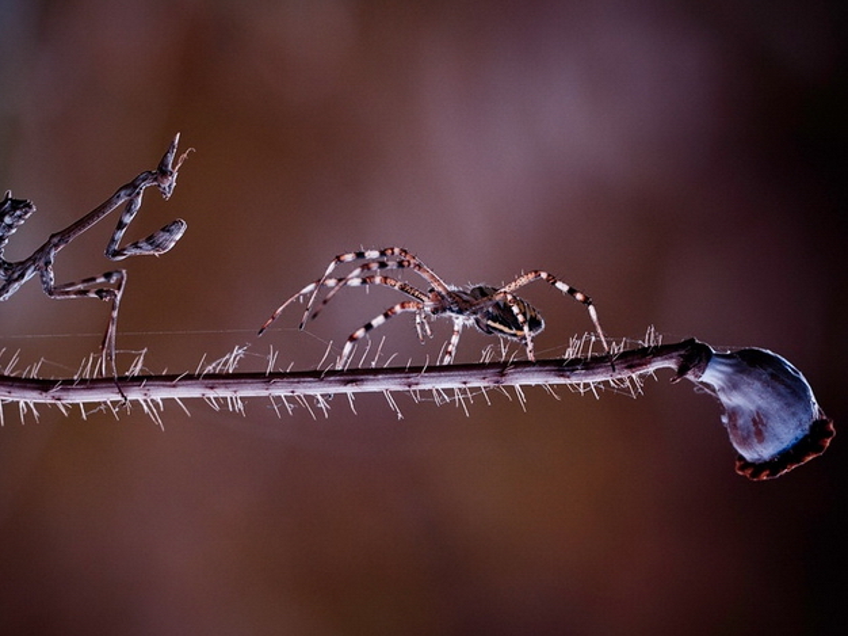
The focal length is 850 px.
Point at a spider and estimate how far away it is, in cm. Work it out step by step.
Pixel: (438, 303)
Opposite edges: (281, 305), (595, 316)
Size in pixels = sqrt((595 - 281)^2 + (316 - 305)^2) = 314 px
Real size: about 3.7 cm
Depth = focal length * real size / size in pixels = 850 * 3.7 / 314 = 10.0 cm
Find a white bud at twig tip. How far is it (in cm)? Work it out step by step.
Pixel: (766, 411)
Opposite edges: (711, 351), (805, 461)
Size in pixels = sqrt((805 - 711)^2 + (461 - 351)^2) = 145 px
Real size: about 1.3 cm
Depth = focal length * real size / size in pixels = 850 * 1.3 / 145 = 7.6 cm
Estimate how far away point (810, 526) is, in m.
0.14
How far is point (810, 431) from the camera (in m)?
0.08
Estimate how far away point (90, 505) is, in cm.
14.4
